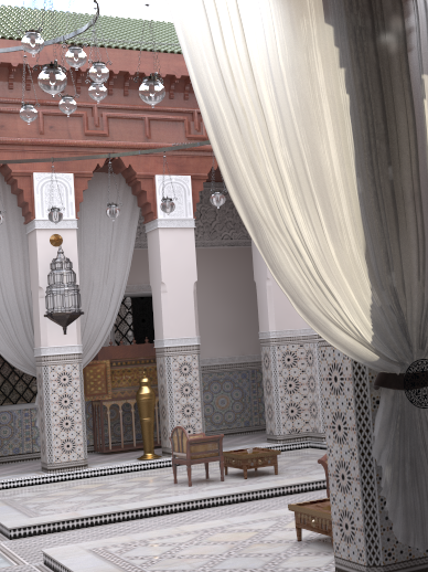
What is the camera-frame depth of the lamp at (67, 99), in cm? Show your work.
Edges: (70, 42), (66, 116)
Actual size across the line of sight: about 33.8 cm
Size in pixels = sqrt((70 - 66)^2 + (116 - 42)^2) = 74 px
Focal length: about 980 px
Depth = focal length * actual size / size in pixels = 980 * 33.8 / 74 = 447.6 cm
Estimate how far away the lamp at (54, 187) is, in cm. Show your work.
Edges: (53, 158), (53, 223)
Actual size across the line of sight: about 35.5 cm
Size in pixels = 223 - 158 = 65 px
Depth = focal length * actual size / size in pixels = 980 * 35.5 / 65 = 535.2 cm
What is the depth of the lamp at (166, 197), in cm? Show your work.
Edges: (165, 152), (164, 213)
Actual size across the line of sight: about 32.8 cm
Size in pixels = sqrt((165 - 164)^2 + (213 - 152)^2) = 61 px
Depth = focal length * actual size / size in pixels = 980 * 32.8 / 61 = 527.0 cm
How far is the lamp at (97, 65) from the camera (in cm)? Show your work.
Edges: (95, 31), (88, 95)
Actual size across the line of sight: about 27.8 cm
Size in pixels = sqrt((95 - 88)^2 + (95 - 31)^2) = 64 px
Depth = focal length * actual size / size in pixels = 980 * 27.8 / 64 = 425.7 cm
